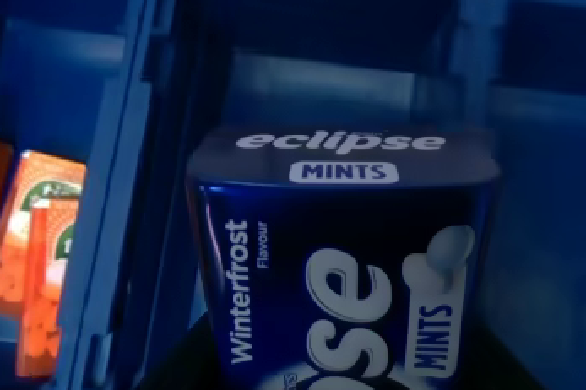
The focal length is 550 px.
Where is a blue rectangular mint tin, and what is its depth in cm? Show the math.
Position in the image: (340, 213)
Edges: (203, 285), (475, 285)
Span in the image = 475 − 203 = 272 px
True span ≈ 3.3 cm
Depth = focal length × true span / span in the image = 550 × 3.3 / 272 = 6.7 cm
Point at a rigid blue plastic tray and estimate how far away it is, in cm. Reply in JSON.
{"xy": [16, 31], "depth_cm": 23.5}
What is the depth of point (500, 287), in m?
0.231
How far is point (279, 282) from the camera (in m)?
0.065
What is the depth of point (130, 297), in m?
0.159
